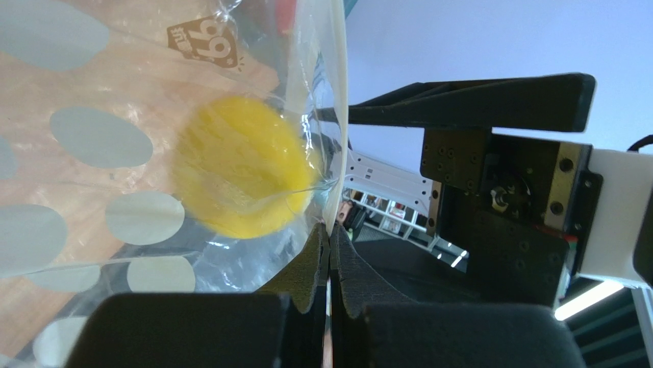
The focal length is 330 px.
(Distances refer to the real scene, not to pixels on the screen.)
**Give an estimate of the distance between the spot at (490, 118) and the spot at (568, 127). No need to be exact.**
3 cm

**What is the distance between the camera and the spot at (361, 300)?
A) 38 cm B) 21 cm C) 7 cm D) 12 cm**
C

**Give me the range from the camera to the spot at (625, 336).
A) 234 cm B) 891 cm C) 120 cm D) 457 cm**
A

